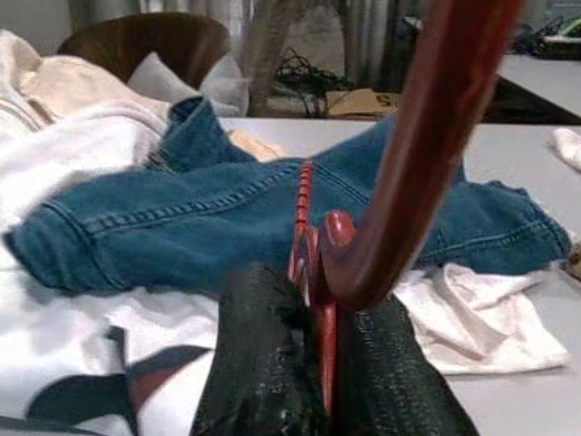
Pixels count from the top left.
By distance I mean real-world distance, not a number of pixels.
* **straight-line distance the spot at pixel (9, 367) to the spot at pixel (453, 341):** 234mm
* **straight-line distance the spot at pixel (26, 337) to the spot at pixel (13, 76):** 272mm
* **straight-line distance the spot at pixel (227, 98) to the spot at pixel (248, 351):** 1346mm
* **depth to the spot at pixel (9, 367):** 235mm
* **the spot at pixel (227, 98) observed depth:** 1363mm
* **camera range to the spot at pixel (26, 337):** 249mm
* **the spot at pixel (453, 341) camera depth:** 309mm
